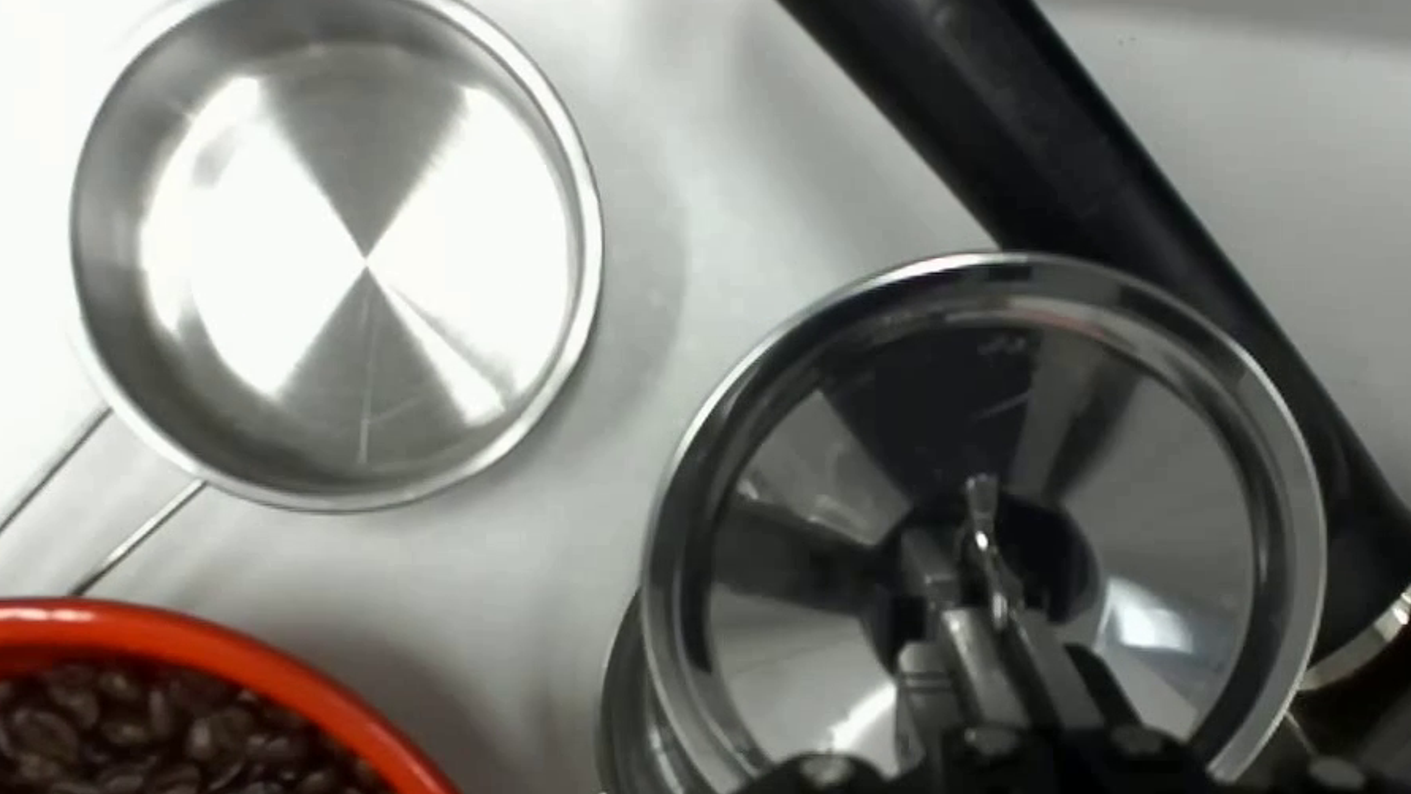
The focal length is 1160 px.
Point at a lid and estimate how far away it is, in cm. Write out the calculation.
Position in the image: (1009, 365)
Edges: (651, 529), (1319, 509)
Apparent size = √((1319 − 651)² + (529 − 509)²) = 668 px
True size ≈ 10.3 cm
Depth = focal length × true size ÷ apparent size = 1160 × 10.3 ÷ 668 = 17.9 cm
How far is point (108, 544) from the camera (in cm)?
24.1
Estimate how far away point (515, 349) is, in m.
0.24
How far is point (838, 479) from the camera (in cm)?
17.8
